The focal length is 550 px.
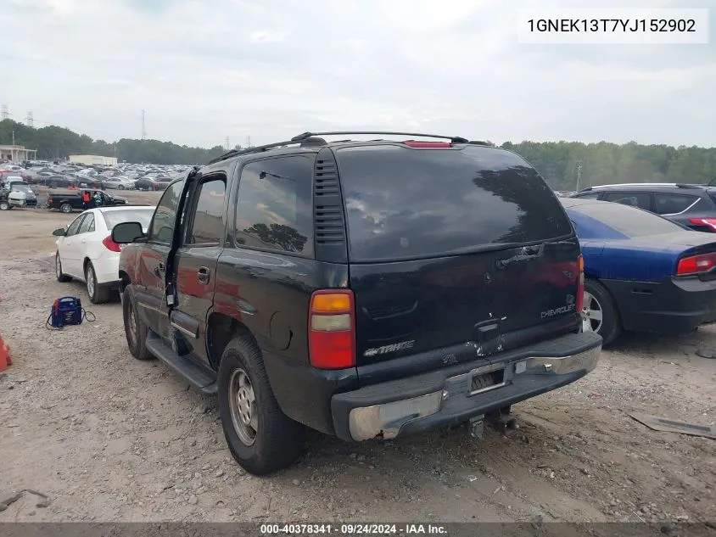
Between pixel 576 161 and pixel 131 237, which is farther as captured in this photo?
pixel 576 161

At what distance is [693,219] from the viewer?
7.87m

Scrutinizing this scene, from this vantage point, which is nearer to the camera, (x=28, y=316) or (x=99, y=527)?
(x=99, y=527)

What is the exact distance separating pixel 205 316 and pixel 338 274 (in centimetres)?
149

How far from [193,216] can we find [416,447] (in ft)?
7.82

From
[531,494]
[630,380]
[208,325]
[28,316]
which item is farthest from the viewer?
[28,316]

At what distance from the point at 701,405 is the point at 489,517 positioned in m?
2.50

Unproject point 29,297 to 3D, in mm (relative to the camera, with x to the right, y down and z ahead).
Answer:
(-5438, 477, 9035)

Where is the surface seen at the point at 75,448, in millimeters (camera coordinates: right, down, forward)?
(-2010, 1281, 3891)

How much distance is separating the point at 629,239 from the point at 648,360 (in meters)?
1.24

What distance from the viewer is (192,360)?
445 centimetres

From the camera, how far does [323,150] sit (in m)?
2.96

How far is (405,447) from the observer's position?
3721mm

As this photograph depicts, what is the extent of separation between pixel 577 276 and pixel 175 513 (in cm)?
286

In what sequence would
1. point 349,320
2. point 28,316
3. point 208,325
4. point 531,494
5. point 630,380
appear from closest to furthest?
point 349,320, point 531,494, point 208,325, point 630,380, point 28,316

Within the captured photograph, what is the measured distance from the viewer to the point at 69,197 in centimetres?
2913

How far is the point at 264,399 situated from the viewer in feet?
10.3

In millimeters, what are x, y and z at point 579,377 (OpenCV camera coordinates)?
(1400, 685, 3450)

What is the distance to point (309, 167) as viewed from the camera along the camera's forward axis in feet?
9.81

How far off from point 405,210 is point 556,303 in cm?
125

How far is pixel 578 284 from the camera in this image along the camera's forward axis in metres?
3.65

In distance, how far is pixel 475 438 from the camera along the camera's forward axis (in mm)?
3782

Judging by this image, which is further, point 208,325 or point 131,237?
point 131,237
